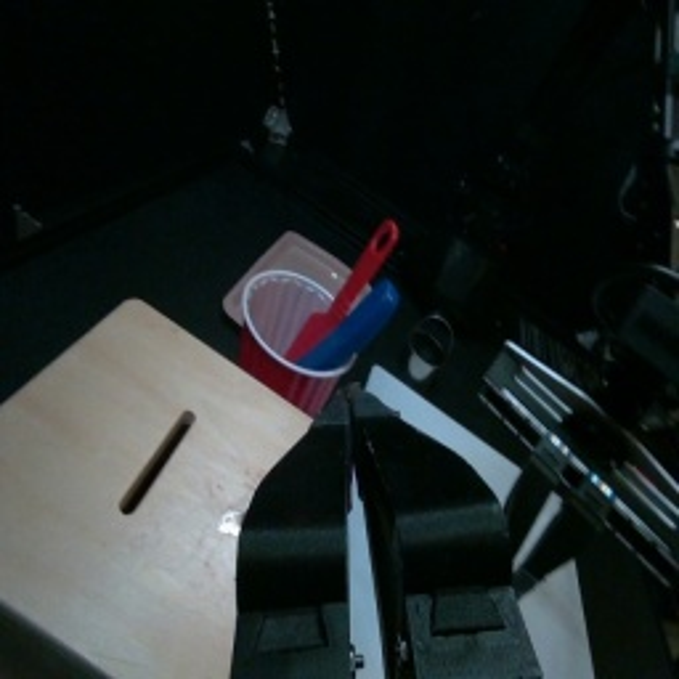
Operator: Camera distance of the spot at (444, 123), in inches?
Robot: The camera sees the spot at (444, 123) at a depth of 27.3 inches.
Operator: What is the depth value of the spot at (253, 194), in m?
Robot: The camera sees the spot at (253, 194) at a depth of 0.607 metres.
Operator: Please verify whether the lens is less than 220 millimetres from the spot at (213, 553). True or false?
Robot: True.
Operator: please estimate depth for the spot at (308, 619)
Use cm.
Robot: The spot at (308, 619) has a depth from the camera of 7.0 centimetres.
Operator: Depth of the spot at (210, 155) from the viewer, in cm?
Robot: The spot at (210, 155) appears at a camera distance of 61.5 centimetres.
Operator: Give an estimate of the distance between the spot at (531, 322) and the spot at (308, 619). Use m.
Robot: The real-world distance between the spot at (531, 322) and the spot at (308, 619) is approximately 0.722 metres.
